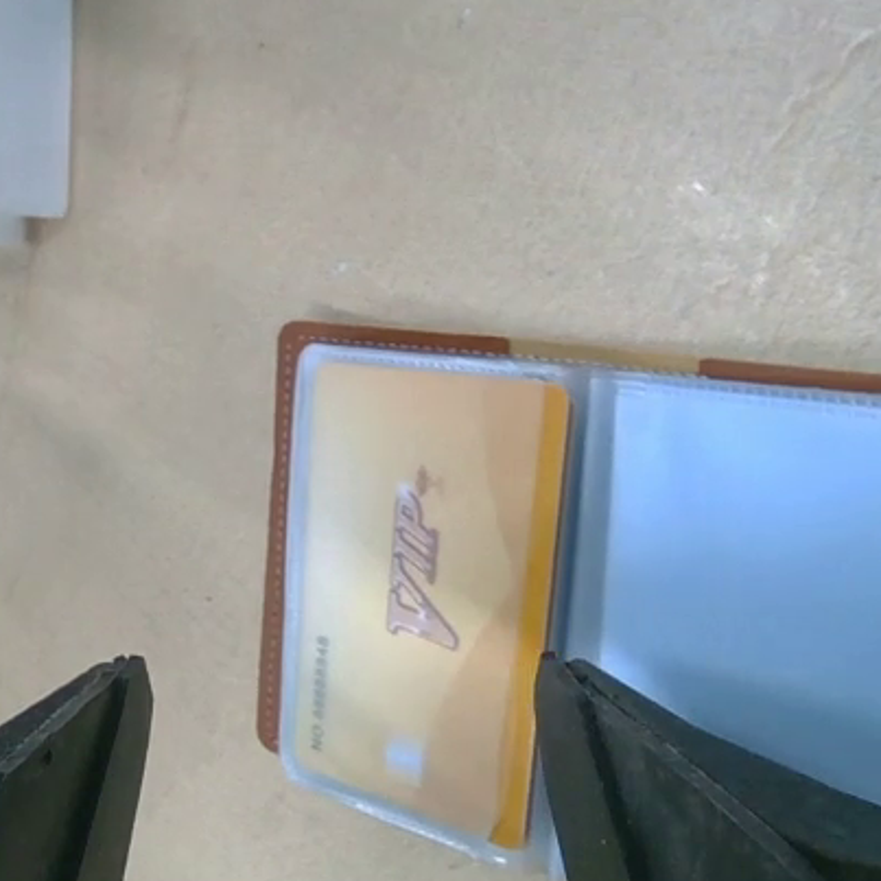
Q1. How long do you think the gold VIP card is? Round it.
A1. 9 cm

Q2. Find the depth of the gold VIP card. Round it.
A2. 18 cm

